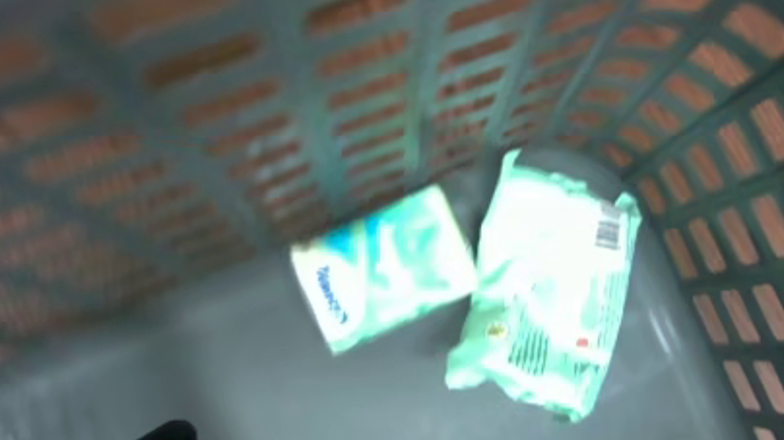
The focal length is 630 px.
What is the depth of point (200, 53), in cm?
13.3
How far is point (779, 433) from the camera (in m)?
0.291
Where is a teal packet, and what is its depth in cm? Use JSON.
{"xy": [557, 237], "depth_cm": 30.5}
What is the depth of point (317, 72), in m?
0.162
